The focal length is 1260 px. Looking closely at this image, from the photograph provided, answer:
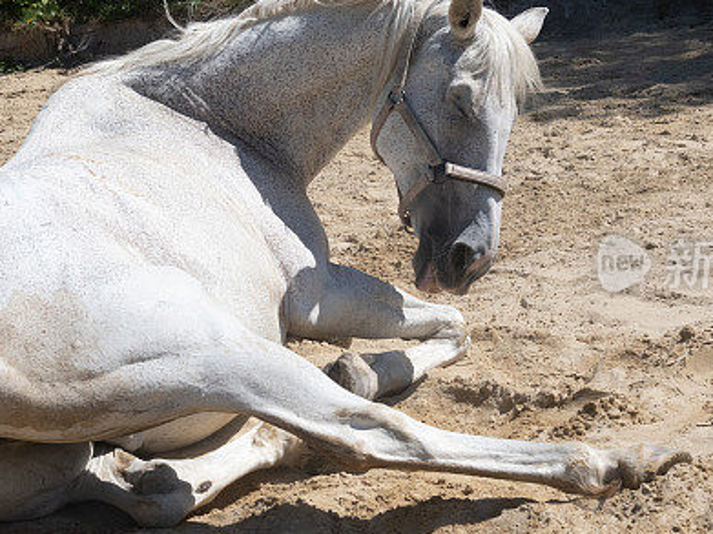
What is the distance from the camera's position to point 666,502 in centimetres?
311

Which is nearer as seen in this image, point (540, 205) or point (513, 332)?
point (513, 332)

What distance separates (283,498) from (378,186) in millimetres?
2872

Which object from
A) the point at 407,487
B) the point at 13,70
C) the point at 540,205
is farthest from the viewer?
the point at 13,70

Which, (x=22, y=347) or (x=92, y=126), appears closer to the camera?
(x=22, y=347)

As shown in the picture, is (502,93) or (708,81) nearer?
(502,93)

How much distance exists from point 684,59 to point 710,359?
160 inches

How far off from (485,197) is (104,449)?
50.2 inches

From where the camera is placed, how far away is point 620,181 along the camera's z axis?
5.72m

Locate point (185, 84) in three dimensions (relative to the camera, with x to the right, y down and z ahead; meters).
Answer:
(-0.53, -0.56, 3.88)

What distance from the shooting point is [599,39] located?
8521 mm

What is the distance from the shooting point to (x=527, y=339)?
4335mm

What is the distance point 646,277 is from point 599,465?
1.70 meters

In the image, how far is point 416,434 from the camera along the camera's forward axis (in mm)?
3041

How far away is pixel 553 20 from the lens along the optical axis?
29.4ft

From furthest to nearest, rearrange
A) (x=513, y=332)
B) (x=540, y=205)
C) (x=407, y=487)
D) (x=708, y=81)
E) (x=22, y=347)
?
(x=708, y=81) > (x=540, y=205) > (x=513, y=332) > (x=407, y=487) > (x=22, y=347)

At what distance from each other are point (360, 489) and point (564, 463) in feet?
1.88

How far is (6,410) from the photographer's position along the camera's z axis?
2.85m

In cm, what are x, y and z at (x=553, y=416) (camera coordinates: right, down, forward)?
(58, 44, 378)

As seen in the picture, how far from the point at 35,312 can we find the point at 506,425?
153 cm

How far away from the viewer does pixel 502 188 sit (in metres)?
3.63

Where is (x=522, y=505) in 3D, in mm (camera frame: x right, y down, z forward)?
(406, 587, 3142)

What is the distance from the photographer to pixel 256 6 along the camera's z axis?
389 cm
